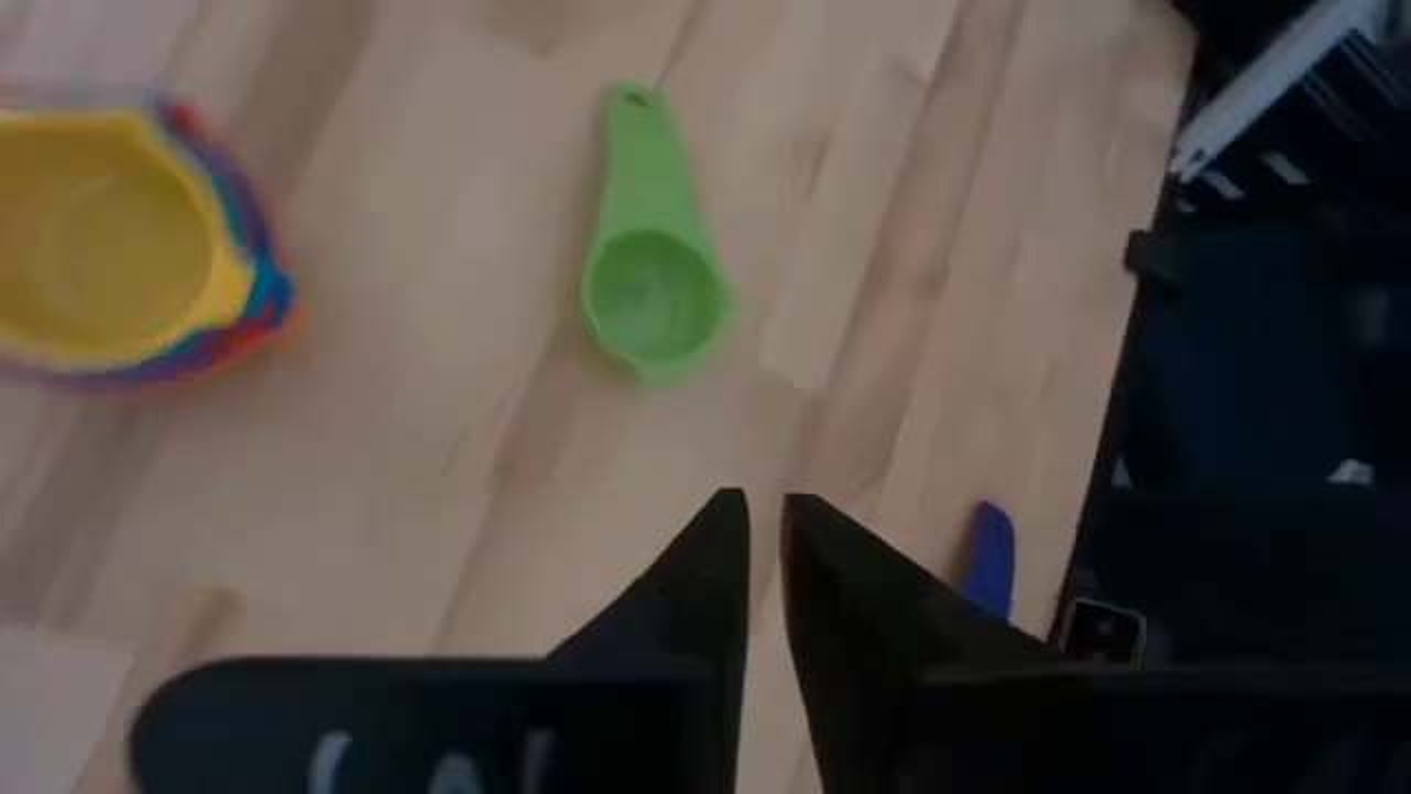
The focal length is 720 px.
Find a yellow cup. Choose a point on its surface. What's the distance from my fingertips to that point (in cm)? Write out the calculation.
Where the fingertips would meet: pixel (776, 528), depth ~ 11.0 cm
Yellow cup: pixel (124, 267), depth ~ 20.8 cm
Forward = object depth - fingertip depth = 20.8 - 11.0 = 9.8 cm
Right of the fingertips ~ -18.3 cm
Down from the fingertips ~ -5.9 cm
Straight-line distance = sqrt(forward**2 + right**2 + down**2) = sqrt(9.8**2 + (-18.3)**2 + (-5.9)**2) = 21.6 cm
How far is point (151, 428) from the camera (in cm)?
24.5
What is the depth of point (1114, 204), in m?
0.458
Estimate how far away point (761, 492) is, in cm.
34.6
